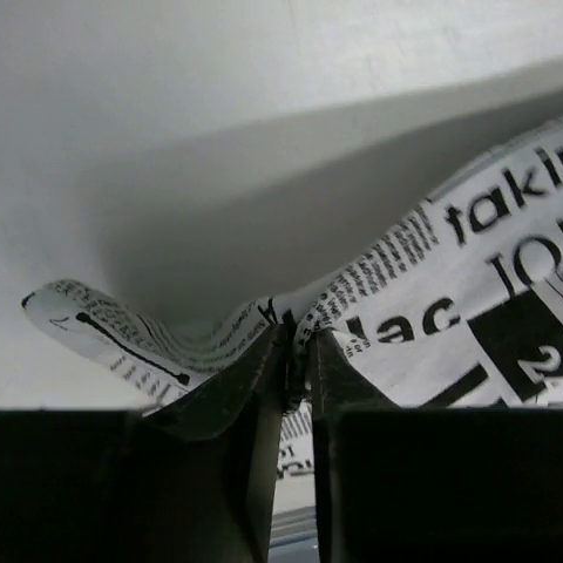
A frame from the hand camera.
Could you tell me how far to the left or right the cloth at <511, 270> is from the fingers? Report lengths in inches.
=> 2.6 to the right
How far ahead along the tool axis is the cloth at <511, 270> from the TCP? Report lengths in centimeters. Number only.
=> 1.7
